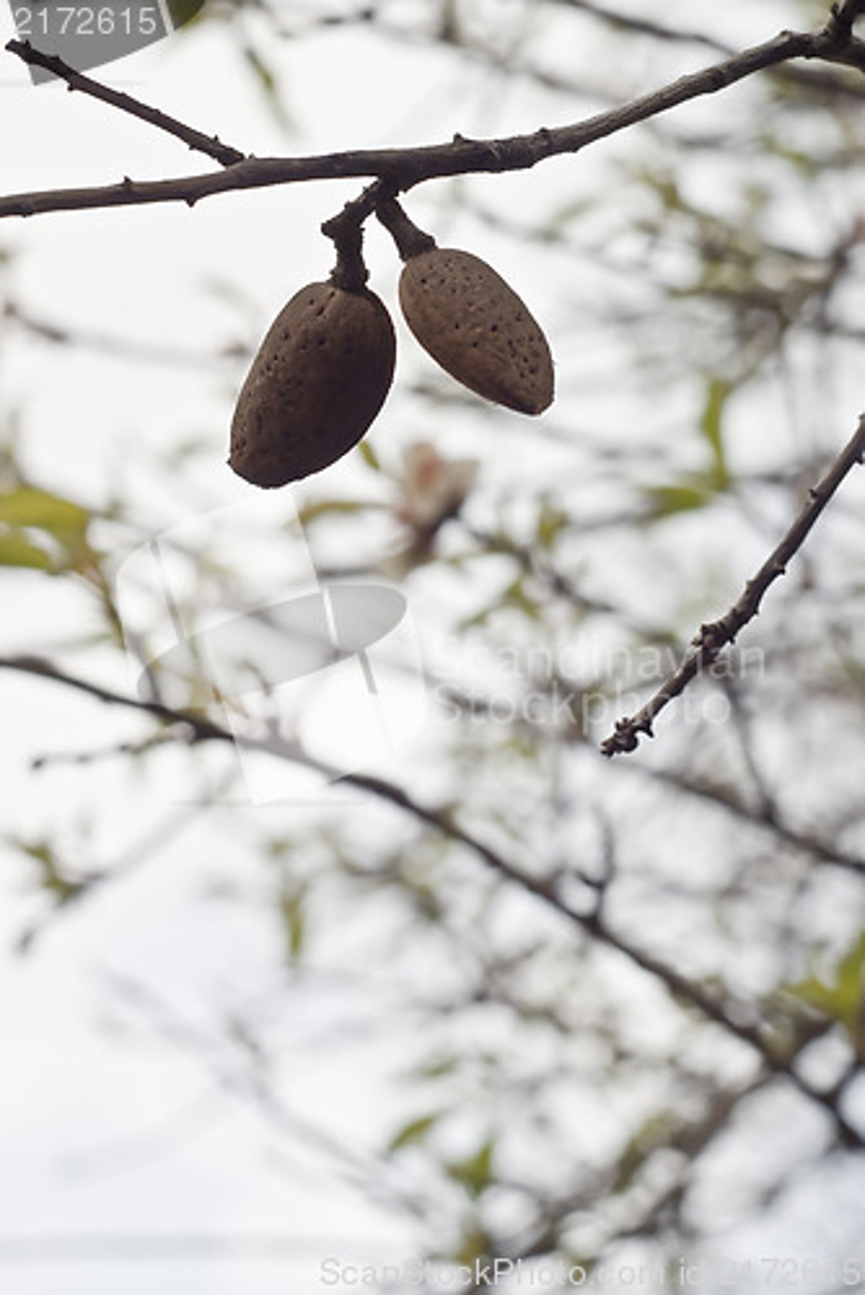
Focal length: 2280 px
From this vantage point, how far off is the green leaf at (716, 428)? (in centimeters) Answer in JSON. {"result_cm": 75.3}
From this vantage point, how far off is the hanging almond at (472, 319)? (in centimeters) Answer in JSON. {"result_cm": 38.0}
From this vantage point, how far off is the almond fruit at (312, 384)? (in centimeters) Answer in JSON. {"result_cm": 38.1}
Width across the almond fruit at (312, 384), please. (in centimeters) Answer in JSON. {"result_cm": 2.2}
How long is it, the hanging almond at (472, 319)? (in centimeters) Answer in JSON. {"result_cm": 4.3}
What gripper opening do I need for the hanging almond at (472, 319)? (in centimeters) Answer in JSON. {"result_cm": 1.7}
